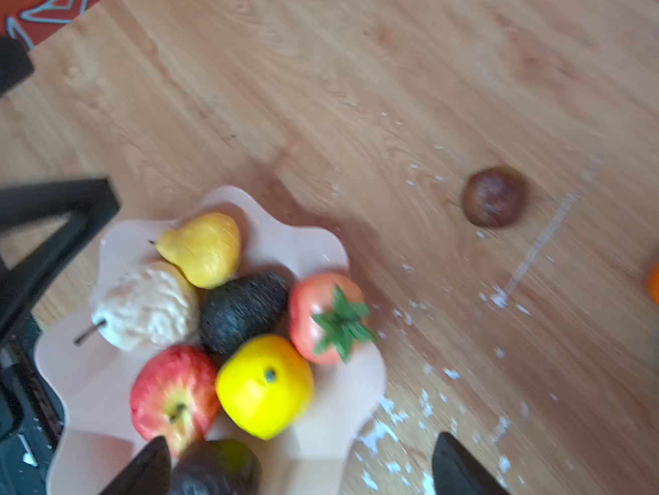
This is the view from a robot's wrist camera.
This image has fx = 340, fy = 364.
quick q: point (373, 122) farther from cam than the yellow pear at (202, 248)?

Yes

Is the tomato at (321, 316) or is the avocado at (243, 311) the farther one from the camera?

avocado

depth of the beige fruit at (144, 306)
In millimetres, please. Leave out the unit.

220

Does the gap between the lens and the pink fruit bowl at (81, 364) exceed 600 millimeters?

No

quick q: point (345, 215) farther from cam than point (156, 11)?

No

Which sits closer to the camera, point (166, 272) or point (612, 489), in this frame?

point (166, 272)

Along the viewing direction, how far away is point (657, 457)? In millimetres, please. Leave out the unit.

284

